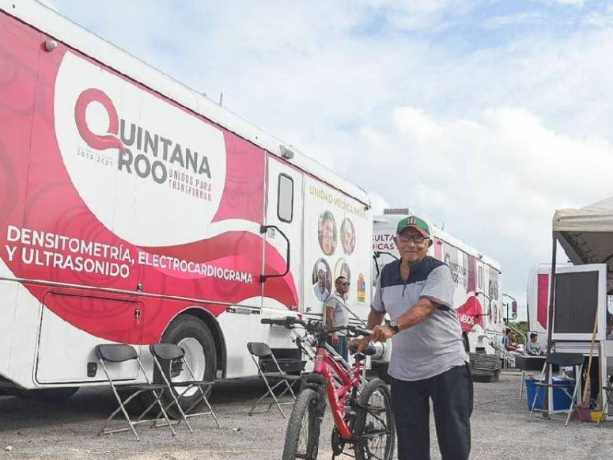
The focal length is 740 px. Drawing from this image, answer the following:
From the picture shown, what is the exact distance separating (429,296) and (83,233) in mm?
2794

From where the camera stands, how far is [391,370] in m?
4.34

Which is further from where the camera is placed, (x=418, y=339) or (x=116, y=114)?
(x=116, y=114)

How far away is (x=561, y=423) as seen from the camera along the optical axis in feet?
26.6

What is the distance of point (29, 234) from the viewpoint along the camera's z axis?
504 centimetres

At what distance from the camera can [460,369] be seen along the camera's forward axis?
4167 millimetres

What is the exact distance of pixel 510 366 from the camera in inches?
887

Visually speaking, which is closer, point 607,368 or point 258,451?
point 258,451

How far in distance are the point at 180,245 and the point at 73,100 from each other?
1704 mm

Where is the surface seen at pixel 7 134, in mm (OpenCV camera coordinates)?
(-2023, -642, 4919)

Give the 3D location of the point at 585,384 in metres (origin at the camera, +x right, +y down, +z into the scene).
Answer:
(3.20, 1.77, 8.66)

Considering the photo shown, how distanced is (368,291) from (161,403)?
4.96 meters

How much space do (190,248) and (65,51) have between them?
83.6 inches

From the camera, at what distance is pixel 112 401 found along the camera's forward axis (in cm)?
825

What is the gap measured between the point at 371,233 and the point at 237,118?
12.7 feet

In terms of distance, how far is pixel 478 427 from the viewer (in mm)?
7669

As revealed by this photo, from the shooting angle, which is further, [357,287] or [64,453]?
[357,287]

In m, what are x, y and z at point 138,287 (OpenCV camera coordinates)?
(-1.39, 0.47, 6.07)

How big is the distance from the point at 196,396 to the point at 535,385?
4.20 metres

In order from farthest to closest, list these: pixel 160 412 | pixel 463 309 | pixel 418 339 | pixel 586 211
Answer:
pixel 463 309, pixel 586 211, pixel 160 412, pixel 418 339

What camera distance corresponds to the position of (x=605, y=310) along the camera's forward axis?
875 centimetres

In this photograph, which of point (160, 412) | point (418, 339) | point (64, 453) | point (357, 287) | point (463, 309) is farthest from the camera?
point (463, 309)

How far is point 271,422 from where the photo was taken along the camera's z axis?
7228 millimetres
